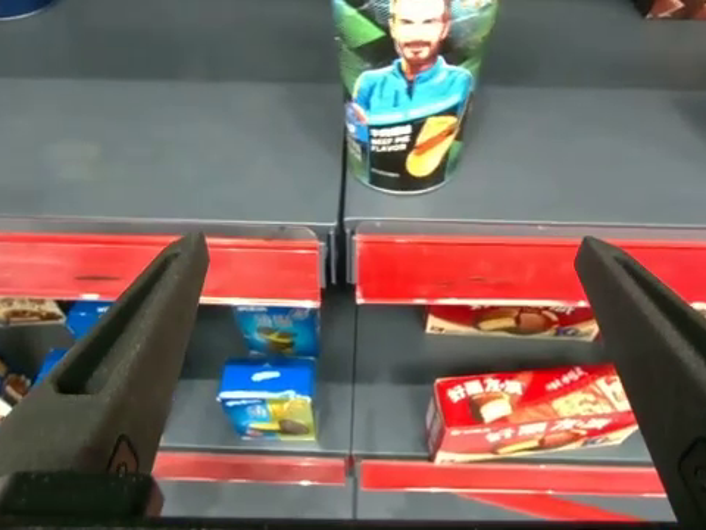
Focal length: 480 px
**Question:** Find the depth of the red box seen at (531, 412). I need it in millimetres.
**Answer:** Around 496 millimetres

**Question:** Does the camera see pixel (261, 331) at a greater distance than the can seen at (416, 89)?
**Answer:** Yes

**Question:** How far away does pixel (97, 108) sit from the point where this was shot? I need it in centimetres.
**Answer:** Around 33.5 centimetres

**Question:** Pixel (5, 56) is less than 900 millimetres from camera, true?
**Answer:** Yes

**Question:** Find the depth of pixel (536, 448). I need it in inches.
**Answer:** Around 21.9 inches

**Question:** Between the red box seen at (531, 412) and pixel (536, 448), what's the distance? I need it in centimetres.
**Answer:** Around 8.8 centimetres

